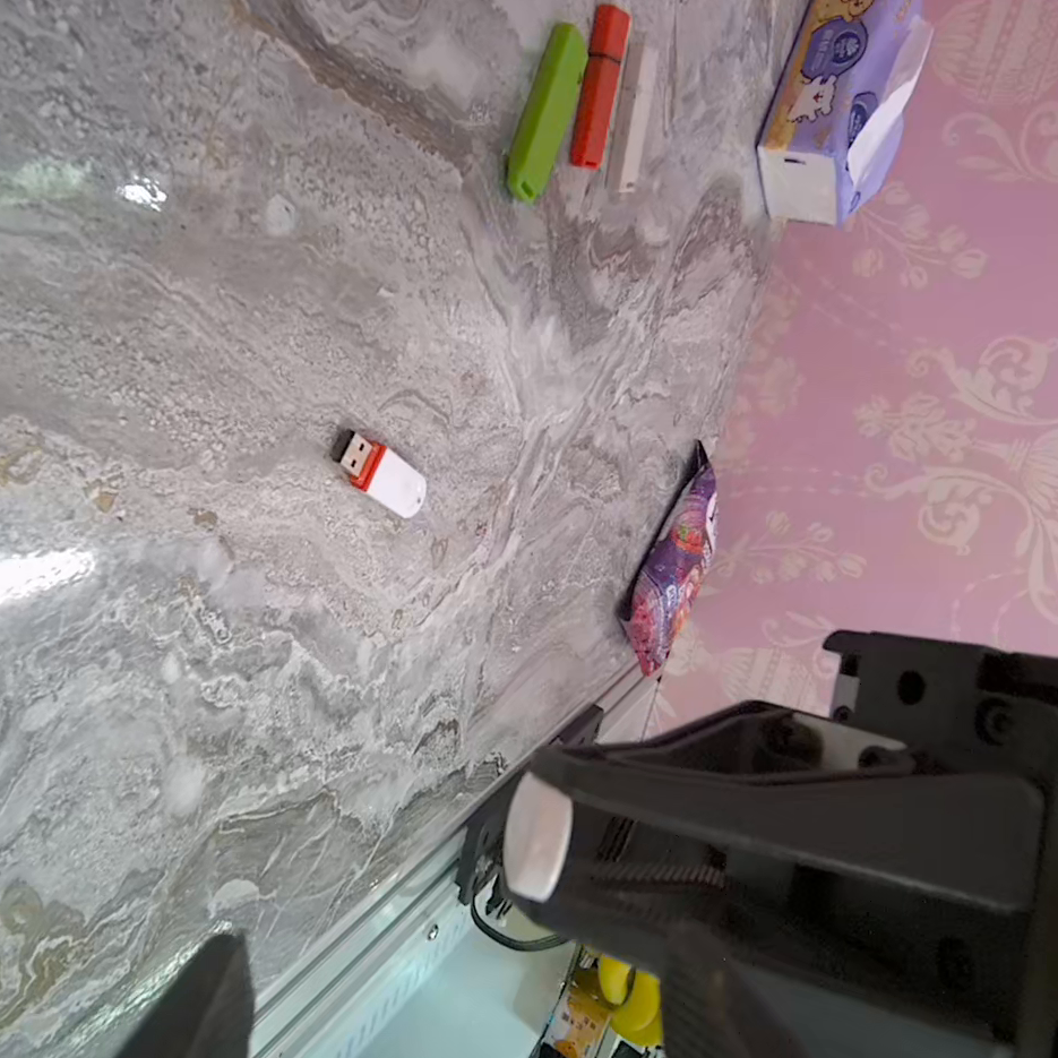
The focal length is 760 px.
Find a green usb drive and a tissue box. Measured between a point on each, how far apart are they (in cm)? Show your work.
Green usb drive: pixel (547, 123), depth: about 28.6 cm
Tissue box: pixel (848, 80), depth: about 48.3 cm
Gap across the image: about 24.9 cm
Depth gap = 48.3 - 28.6 = 19.7 cm
Straight-line distance = sqrt(gap across the image^2 + depth gap^2) = sqrt(24.9^2 + 19.7^2) = 31.8 cm
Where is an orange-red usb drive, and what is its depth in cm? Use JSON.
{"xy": [607, 43], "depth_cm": 30.4}
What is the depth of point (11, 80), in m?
0.145
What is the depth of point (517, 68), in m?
0.273
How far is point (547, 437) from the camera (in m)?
0.399
